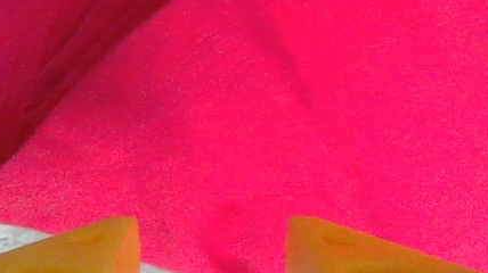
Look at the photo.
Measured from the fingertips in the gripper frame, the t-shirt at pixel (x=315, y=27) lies three centimetres right, three centimetres up and six centimetres forward.
